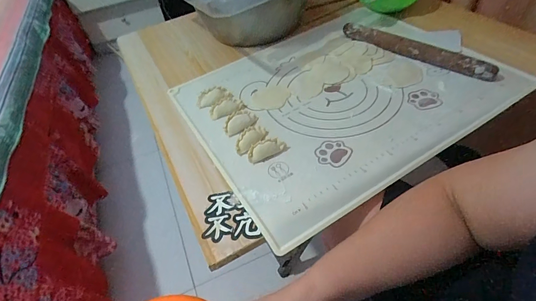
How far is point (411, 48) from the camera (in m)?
0.562
